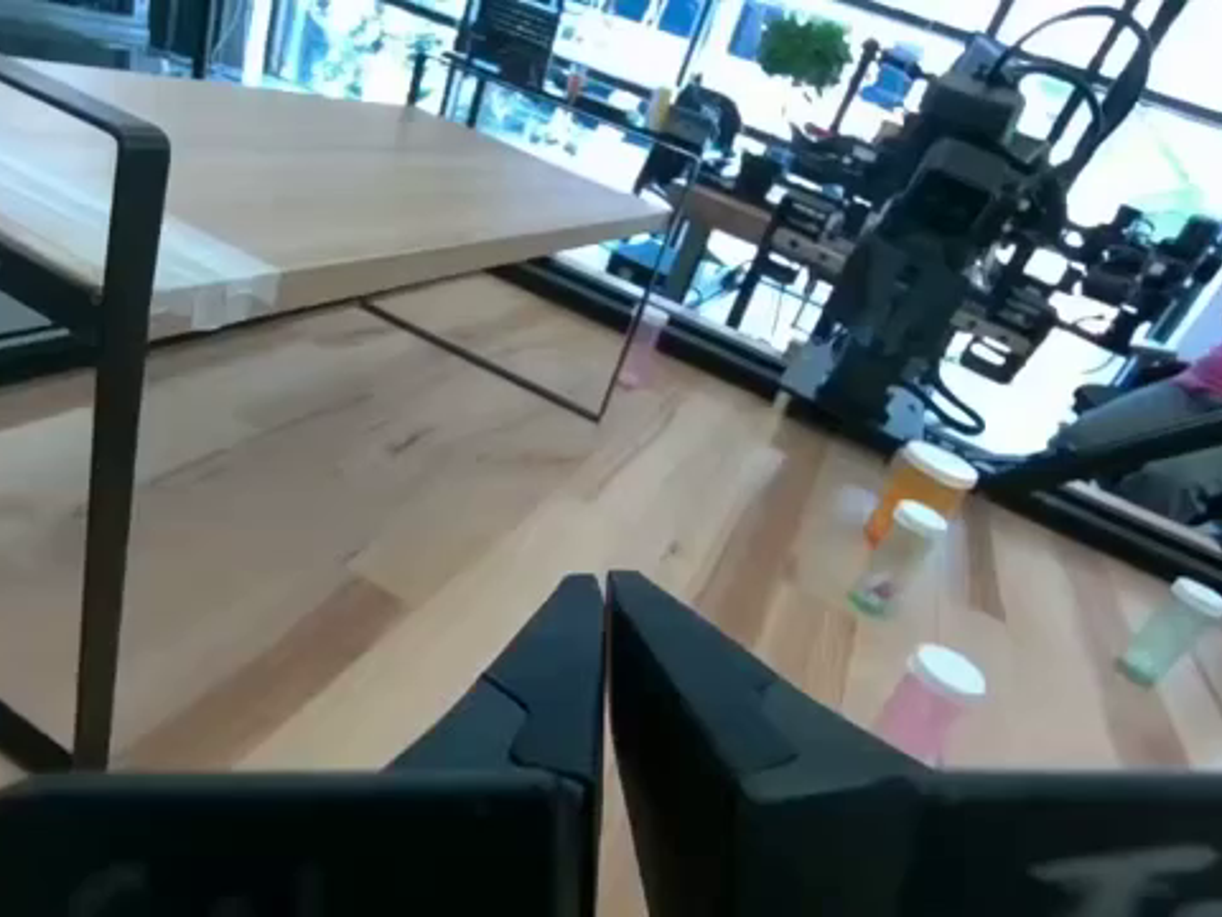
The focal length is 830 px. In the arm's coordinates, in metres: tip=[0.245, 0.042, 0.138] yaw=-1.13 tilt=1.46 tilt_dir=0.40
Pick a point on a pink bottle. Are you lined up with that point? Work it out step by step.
Pink bottle: at (943, 683)
Spot straight below the gripper: below the picture
Offset right in the picture ≈ 0.181 m
Offset up in the picture ≈ 0.145 m
Picture right, in the arm's axes = (cos(yaw), sin(yaw)) = (cos(-1.13), sin(-1.13)) = (0.427, -0.904)
Picture up, in the arm's axes = (-sin(yaw), cos(yaw)) = (0.904, 0.427)
Move = offset right × picture right + offset up × picture up = 0.181 × (0.427, -0.904) + 0.145 × (0.904, 0.427) = (0.208, -0.102) m
New position = tip + move = (0.245, 0.042) + (0.208, -0.102) = (0.453, -0.060) m
Distance to move = √(0.208² + (-0.102)²) = 0.232 m
Lined up (within 0.02 m)? 0.232 ≥ 0.02, so no
